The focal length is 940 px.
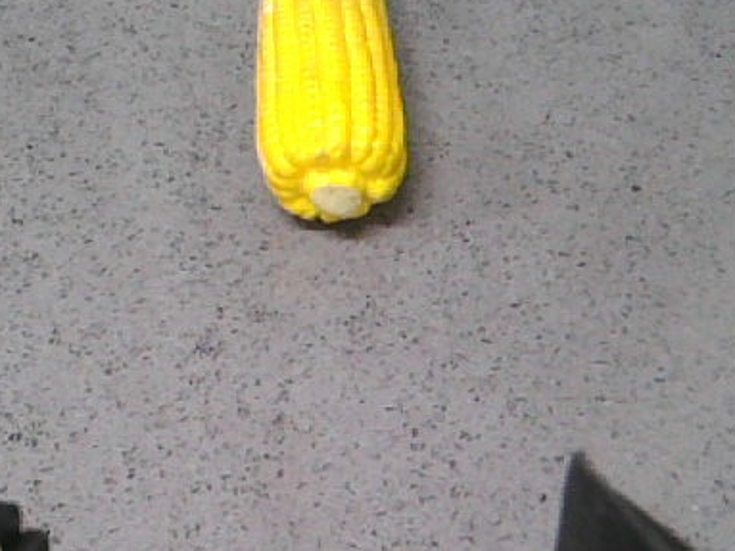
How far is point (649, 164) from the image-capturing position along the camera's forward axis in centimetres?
36.8

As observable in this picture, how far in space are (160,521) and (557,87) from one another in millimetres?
235

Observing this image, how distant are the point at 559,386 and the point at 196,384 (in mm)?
115

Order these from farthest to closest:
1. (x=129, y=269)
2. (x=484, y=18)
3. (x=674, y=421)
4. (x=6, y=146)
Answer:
(x=484, y=18)
(x=6, y=146)
(x=129, y=269)
(x=674, y=421)

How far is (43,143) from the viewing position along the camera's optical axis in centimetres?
35.5

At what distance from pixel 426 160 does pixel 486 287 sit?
2.44 inches

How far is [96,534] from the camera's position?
0.26 metres

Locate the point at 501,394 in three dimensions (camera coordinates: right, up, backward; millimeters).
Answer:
(42, -38, -302)

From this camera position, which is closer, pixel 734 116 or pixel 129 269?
pixel 129 269

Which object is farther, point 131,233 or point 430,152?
point 430,152

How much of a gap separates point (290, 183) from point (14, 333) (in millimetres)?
104

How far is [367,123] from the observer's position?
312 millimetres

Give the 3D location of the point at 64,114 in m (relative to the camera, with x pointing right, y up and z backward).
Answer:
(-0.119, 0.063, -0.365)

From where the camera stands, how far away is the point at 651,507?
28.3cm

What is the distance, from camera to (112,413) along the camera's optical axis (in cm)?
28.7

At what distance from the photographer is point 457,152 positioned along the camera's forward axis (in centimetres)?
36.7

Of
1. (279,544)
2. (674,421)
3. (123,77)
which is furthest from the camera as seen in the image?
(123,77)

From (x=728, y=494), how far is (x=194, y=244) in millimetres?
187

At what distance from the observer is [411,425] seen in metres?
0.29

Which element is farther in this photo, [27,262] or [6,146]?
[6,146]

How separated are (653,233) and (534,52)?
10.1 cm

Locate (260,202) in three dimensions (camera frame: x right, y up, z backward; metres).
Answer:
(-0.039, 0.027, -0.344)

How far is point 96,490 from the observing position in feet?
0.89
